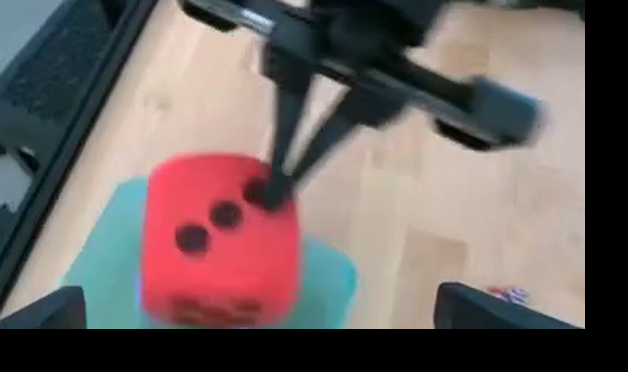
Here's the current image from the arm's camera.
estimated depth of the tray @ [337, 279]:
37.8 centimetres.
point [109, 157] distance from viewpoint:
45.1 centimetres.
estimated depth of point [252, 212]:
27.7 centimetres.
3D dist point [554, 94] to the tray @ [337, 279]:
28.4 centimetres.
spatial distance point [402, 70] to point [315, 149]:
5.5 centimetres.
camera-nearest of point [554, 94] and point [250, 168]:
Point [250, 168].
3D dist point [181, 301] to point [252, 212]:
6.1 centimetres.
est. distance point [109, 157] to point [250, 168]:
21.8 centimetres.
